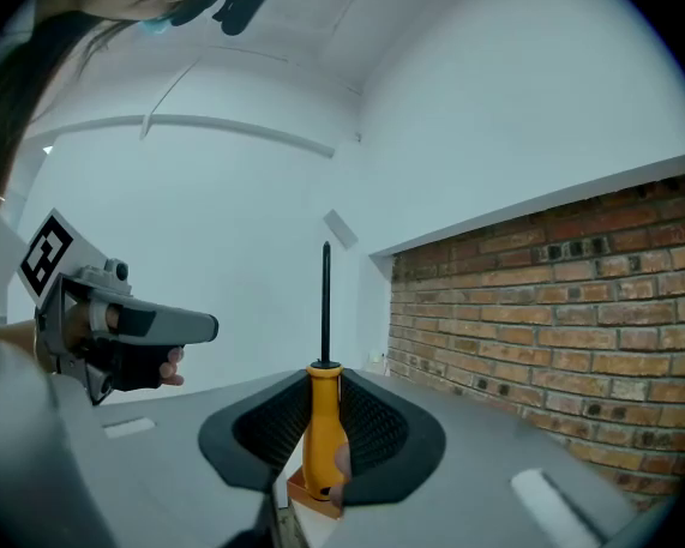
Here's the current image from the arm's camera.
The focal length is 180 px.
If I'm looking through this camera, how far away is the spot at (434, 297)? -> 0.734 m from the camera.
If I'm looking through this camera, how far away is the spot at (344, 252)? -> 1.070 m from the camera.
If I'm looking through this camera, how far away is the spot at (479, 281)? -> 0.570 m from the camera.
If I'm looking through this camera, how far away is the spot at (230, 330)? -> 0.726 m from the camera.
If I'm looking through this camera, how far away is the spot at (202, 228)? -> 0.714 m from the camera.
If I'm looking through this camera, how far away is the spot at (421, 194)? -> 0.663 m from the camera.
